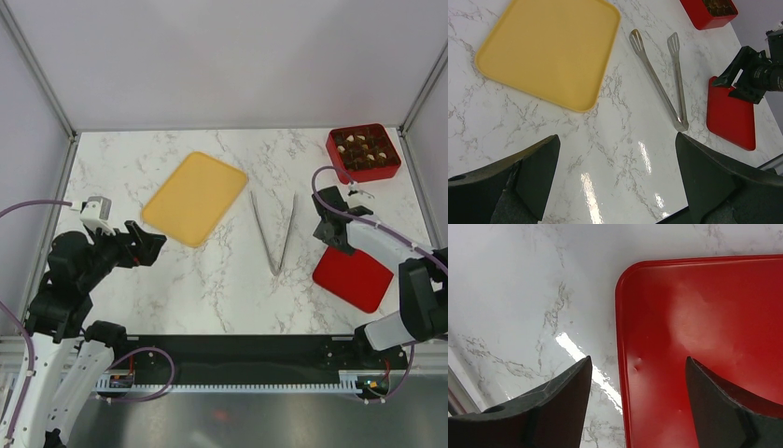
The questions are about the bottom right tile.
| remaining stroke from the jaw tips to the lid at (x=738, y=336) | 0.03 m. |
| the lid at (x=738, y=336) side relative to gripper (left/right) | Right. |
